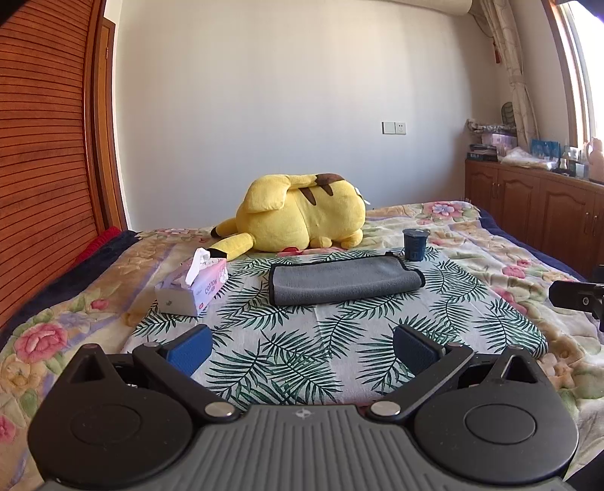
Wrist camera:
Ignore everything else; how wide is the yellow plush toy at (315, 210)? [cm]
20.7cm
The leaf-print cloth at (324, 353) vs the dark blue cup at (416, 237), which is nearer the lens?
the leaf-print cloth
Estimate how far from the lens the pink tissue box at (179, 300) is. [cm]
44.4cm
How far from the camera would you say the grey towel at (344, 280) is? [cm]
52.7cm
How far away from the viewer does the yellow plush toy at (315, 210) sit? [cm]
77.6cm
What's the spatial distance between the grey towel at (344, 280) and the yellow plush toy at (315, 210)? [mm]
309mm
